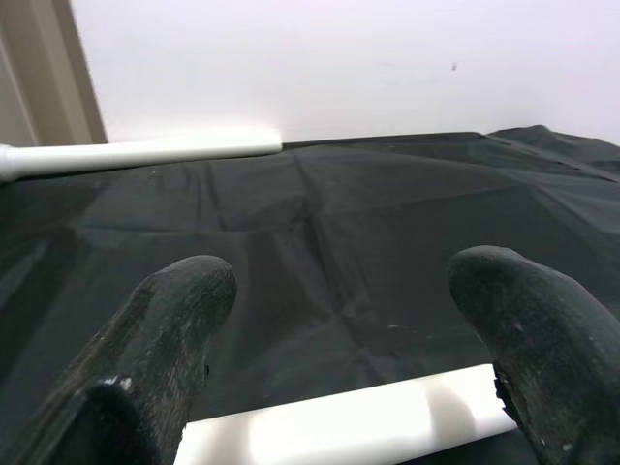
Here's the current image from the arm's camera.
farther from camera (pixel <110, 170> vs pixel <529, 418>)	pixel <110, 170>
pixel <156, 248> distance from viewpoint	333 millimeters
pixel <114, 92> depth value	519 millimeters
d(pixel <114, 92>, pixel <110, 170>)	106 millimeters
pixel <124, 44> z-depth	501 millimeters
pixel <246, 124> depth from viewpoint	552 millimeters
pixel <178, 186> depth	455 millimeters
